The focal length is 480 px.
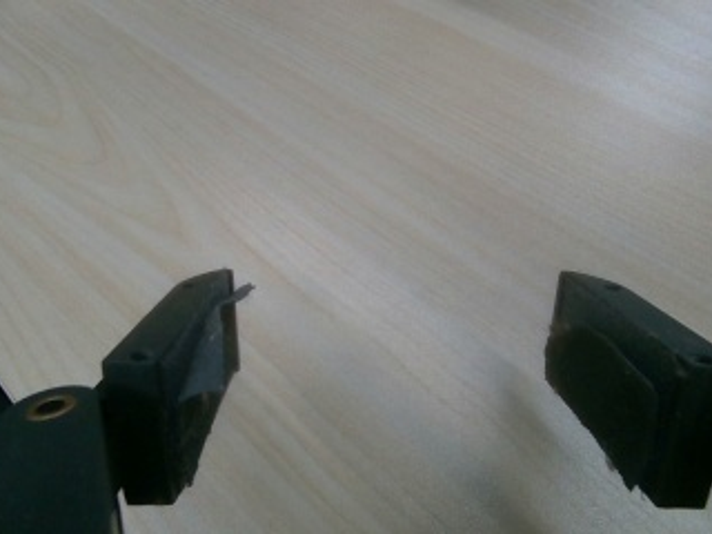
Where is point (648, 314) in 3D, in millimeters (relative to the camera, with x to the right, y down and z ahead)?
(46, 8, 77)

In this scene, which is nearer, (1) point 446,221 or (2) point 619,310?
(2) point 619,310

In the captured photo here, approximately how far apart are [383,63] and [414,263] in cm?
8.6

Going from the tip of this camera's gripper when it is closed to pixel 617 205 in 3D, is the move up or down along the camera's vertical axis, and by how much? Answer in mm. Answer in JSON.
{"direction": "up", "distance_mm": 27}

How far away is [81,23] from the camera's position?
20.4 cm

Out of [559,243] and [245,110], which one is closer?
[559,243]

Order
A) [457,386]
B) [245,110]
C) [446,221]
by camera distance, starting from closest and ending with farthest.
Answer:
[457,386]
[446,221]
[245,110]

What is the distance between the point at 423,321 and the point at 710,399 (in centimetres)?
7.4

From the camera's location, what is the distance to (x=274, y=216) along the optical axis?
152 mm

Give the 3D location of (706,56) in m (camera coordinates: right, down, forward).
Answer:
(0.125, -0.075, 0.173)

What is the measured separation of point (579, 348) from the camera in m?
0.087

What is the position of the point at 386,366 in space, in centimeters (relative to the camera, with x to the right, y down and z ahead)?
(0.8, 2.6, 12.8)

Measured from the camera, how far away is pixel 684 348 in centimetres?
6.8

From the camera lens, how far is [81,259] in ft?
0.487

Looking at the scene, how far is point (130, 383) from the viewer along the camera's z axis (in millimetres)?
65

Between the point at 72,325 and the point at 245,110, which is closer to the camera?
the point at 72,325

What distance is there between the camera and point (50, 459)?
0.054 m

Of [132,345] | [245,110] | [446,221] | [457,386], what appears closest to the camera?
[132,345]

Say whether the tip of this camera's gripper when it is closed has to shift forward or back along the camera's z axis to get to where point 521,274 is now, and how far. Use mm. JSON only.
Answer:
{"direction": "forward", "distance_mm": 26}

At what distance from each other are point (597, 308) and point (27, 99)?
0.209 m

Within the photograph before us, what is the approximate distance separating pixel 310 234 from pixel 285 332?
3.2 centimetres

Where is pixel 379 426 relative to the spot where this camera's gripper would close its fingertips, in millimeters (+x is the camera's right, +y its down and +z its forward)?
(-1, 31, 9)

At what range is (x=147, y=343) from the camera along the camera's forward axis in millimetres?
69

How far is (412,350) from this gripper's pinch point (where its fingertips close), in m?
0.024

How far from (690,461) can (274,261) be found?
0.109 meters

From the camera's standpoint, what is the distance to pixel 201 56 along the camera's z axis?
0.189m

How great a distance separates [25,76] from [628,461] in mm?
235
